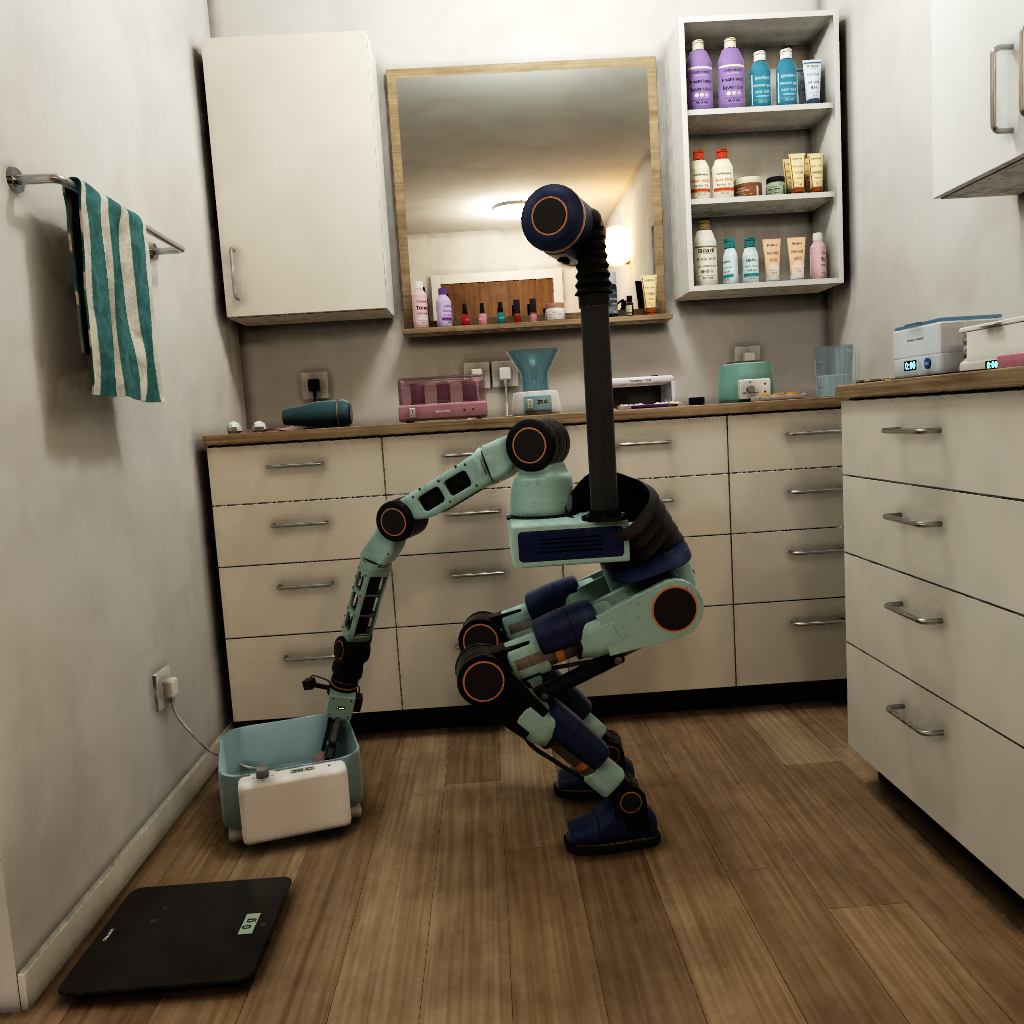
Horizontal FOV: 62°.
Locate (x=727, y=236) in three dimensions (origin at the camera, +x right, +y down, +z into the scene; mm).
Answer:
(689, -881, 2726)

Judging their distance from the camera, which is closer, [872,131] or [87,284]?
[87,284]

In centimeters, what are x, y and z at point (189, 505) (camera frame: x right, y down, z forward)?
(-82.2, -1.7, 217.3)

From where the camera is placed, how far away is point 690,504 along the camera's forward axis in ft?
7.53

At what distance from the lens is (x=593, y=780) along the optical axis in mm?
1656

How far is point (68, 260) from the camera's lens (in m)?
1.61

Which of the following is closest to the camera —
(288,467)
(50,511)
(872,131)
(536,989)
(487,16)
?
(536,989)

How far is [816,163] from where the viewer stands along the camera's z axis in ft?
8.45

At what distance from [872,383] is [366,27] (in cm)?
196.1

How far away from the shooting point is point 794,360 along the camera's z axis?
2.78 meters

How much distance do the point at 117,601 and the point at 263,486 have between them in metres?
0.60

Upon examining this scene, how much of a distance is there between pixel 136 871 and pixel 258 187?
1.82 metres

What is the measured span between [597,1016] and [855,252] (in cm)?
219.2

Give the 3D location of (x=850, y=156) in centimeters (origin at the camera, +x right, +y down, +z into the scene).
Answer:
(100.6, -105.6, 253.3)

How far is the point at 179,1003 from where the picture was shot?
4.248ft

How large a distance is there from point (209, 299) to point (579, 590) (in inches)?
55.53

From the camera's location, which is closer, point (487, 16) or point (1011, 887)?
point (1011, 887)

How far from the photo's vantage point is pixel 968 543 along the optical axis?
1.37 m

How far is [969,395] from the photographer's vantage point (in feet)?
4.41

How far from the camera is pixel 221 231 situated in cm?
247.0

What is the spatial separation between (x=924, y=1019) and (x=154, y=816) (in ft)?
4.84

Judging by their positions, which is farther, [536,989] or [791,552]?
[791,552]

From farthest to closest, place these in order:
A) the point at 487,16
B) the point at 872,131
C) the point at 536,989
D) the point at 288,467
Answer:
1. the point at 487,16
2. the point at 872,131
3. the point at 288,467
4. the point at 536,989
